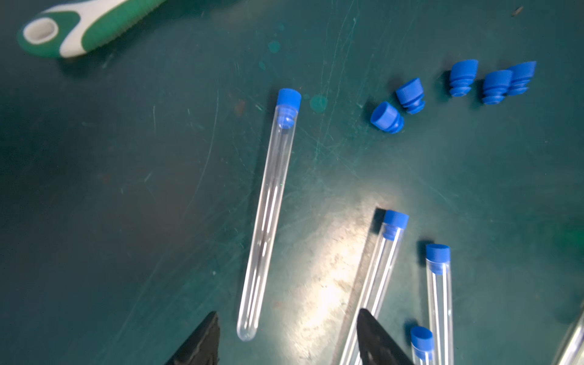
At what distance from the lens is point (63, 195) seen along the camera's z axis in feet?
0.401

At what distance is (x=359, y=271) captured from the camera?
0.159 m

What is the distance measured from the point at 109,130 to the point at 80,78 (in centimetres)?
3.1

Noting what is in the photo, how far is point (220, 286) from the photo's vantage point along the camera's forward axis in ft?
0.465

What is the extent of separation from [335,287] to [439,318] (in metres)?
0.101

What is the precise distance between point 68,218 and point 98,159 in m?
0.038

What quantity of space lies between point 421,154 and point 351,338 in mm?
148

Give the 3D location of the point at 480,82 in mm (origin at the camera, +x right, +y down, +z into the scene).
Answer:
(154, -81, 164)

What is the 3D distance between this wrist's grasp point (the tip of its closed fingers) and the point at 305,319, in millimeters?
73

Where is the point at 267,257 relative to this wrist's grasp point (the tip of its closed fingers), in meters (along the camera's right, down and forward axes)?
(-0.016, -0.005, 0.050)

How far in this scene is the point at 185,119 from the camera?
0.428 feet

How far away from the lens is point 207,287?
0.140 metres

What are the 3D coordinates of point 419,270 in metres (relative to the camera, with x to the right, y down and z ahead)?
(0.108, 0.062, 0.168)

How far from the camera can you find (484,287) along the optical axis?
18.1 cm

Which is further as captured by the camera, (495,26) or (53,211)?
(495,26)

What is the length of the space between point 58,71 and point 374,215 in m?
0.218

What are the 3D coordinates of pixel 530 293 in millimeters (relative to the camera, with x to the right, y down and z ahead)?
(226, 91, 191)

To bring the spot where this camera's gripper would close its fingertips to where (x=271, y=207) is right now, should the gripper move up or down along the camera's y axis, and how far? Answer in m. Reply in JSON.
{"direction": "up", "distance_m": 0.038}

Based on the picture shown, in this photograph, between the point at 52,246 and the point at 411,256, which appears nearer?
the point at 52,246

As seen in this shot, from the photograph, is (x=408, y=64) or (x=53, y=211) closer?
(x=53, y=211)

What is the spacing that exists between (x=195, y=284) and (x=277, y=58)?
0.502 feet

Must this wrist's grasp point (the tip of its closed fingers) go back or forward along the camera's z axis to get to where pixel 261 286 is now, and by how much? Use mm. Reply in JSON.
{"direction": "forward", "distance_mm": 51}

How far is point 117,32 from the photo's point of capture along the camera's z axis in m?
0.116

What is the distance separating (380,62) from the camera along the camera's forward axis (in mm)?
149

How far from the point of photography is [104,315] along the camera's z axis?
0.429 feet
